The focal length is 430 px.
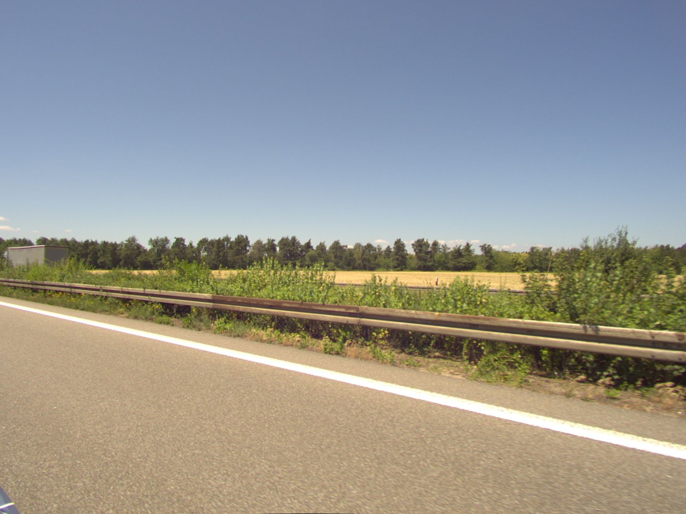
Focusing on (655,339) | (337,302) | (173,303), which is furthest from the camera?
(173,303)

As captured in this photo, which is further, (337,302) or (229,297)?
(229,297)

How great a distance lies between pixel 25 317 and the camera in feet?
36.2

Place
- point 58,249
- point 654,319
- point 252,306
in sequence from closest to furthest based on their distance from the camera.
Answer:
point 654,319, point 252,306, point 58,249

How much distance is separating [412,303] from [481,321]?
1819 mm

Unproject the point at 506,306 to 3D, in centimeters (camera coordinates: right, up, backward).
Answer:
(221, -66, -601)

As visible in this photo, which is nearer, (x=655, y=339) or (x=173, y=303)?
(x=655, y=339)

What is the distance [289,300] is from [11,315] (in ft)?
29.0

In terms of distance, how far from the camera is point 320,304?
24.2ft

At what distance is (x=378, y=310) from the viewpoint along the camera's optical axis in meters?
6.76

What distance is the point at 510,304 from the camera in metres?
6.16

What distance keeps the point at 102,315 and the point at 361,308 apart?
8.25 metres

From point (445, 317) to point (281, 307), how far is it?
129 inches

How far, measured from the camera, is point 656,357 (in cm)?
478

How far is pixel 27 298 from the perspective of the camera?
15.7 meters

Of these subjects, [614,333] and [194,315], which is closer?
[614,333]

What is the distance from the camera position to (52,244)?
4626 cm

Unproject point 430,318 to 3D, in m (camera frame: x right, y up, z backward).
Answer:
(1.24, -0.85, -6.23)

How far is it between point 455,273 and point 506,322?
2111 mm

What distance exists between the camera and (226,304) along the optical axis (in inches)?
356

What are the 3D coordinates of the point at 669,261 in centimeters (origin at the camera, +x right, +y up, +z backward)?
(402, -5, -563)

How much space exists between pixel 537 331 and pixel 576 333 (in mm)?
416

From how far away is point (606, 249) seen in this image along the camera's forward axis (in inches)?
972
